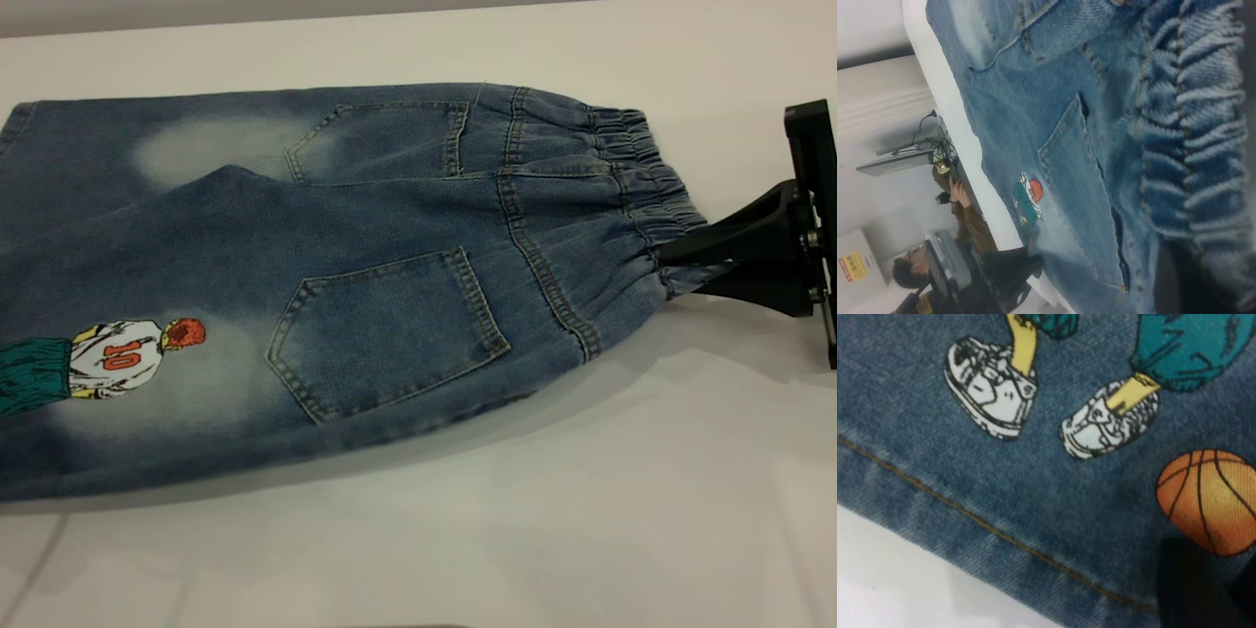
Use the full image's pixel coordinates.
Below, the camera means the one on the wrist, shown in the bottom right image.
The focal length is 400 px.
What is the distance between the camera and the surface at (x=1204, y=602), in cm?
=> 8.9
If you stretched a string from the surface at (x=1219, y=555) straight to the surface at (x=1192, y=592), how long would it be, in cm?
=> 2.3
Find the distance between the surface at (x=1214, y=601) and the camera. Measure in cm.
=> 9.0
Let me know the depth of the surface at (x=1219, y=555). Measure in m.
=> 0.111
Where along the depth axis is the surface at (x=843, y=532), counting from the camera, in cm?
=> 13.5
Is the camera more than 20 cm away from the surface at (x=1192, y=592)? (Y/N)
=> N
